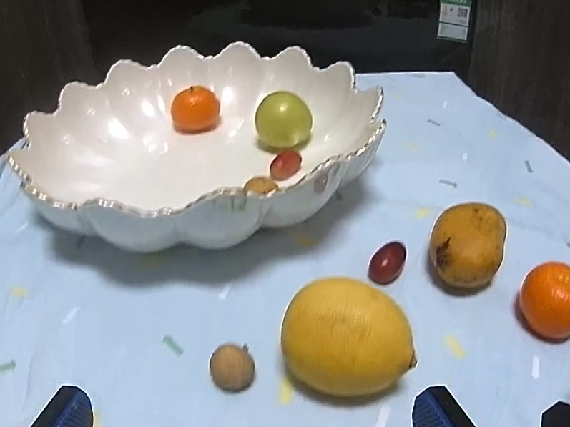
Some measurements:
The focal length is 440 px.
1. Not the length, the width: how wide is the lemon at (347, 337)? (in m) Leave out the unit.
0.057
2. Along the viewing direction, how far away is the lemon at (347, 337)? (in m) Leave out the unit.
0.176
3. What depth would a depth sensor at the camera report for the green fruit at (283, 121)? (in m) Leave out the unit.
0.336
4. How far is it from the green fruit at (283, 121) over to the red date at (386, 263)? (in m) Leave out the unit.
0.152
